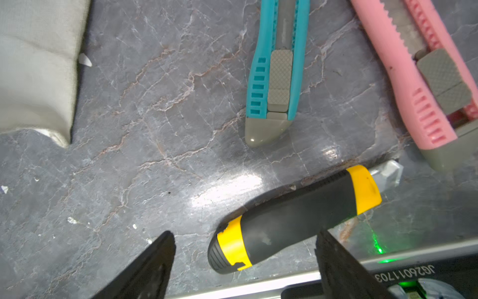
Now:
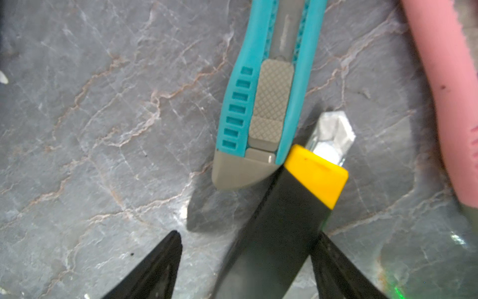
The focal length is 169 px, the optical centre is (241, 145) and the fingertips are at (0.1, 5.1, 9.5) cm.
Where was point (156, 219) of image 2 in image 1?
[188, 165]
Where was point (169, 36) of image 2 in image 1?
[202, 32]
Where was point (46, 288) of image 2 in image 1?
[106, 219]
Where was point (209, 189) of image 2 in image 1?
[227, 142]
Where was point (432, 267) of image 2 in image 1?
[391, 205]
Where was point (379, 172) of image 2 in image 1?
[349, 130]
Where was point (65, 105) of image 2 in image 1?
[129, 81]
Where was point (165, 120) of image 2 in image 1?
[198, 91]
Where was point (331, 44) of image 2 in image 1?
[314, 37]
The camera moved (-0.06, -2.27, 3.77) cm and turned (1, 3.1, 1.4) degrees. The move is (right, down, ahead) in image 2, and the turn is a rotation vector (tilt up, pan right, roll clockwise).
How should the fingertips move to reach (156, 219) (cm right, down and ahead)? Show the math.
In image 1: (188, 165)
Lens distortion: small
Without the rotation = (188, 165) rotated by (-1, -3.1, -1.4) degrees = (178, 170)
Shift in y = 170 - 219 = -49 px
Pixels from centre = 170 - 145 = 25 px
Depth = (focal length · move down - pixels from centre · move ahead) / shift = (169 · (-2.27) - 25 · 3.77) / (-49) = (-383.63 - 94.25) / (-49) = -477.88 / (-49) = 9.8 cm
Right of the camera ≈ -5.0 cm
Down from the camera ≈ 4.0 cm
Offset = (right, down, depth) - fingertips = (-5.0, 4.0, 9.8) - (0.1, 5.1, 9.5) = (-5.1, -1.1, 0.3) cm
Between the fingers? no
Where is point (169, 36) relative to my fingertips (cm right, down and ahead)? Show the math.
In image 1: (202, 32)
Lens distortion: small
Without the rotation = (202, 32) rotated by (-1, -3.1, -1.4) degrees = (190, 36)
Shift in x = 190 - 169 = 21 px
Pixels from centre = 190 - 241 = -51 px
Depth = (focal length · move right - pixels from centre · move ahead) / shift = (169 · (-0.06) - (-51) · 3.77) / 21 = (-10.14 - (-192.27)) / 21 = 182.13 / 21 = 8.7 cm
Right of the camera ≈ -3.8 cm
Down from the camera ≈ -5.3 cm
Offset = (right, down, depth) - fingertips = (-3.8, -5.3, 8.7) - (0.1, 5.1, 9.5) = (-3.9, -10.4, -0.8) cm
Between the fingers? no
